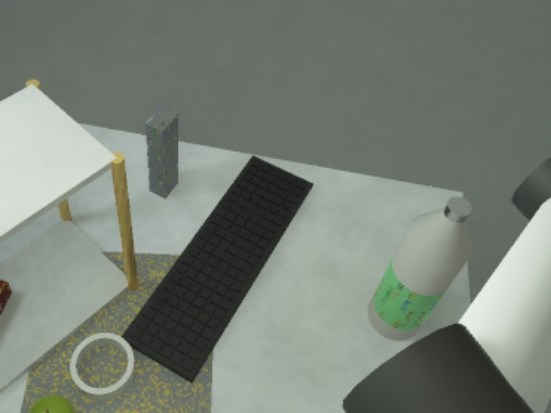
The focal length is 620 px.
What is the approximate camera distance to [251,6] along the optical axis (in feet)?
9.10

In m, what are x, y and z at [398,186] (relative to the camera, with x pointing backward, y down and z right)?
(-1.216, -0.040, 0.235)

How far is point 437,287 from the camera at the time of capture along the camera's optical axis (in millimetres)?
885

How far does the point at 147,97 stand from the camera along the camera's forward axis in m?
2.37

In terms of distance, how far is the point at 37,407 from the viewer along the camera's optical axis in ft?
2.76

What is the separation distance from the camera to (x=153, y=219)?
110.5cm

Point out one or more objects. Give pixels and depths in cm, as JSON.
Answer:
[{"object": "keyboard", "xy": [217, 269], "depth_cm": 104.6}]

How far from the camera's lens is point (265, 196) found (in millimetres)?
1141

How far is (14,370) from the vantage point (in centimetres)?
90.8

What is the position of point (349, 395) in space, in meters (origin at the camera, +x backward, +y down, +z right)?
(-0.308, 0.090, 0.035)

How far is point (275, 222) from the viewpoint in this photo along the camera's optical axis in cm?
111.2
